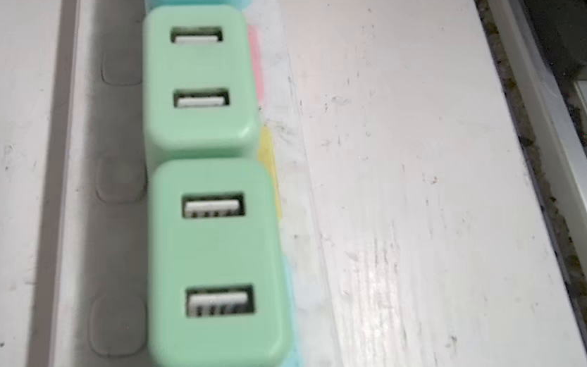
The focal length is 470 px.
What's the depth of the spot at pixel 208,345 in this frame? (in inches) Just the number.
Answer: 3.0
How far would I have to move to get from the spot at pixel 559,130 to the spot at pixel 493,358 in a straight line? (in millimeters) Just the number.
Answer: 101
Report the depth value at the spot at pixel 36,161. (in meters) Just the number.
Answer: 0.168
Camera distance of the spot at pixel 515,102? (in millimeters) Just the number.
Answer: 229
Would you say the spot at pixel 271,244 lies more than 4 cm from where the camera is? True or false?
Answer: True
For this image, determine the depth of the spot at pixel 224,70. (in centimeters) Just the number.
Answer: 10.5
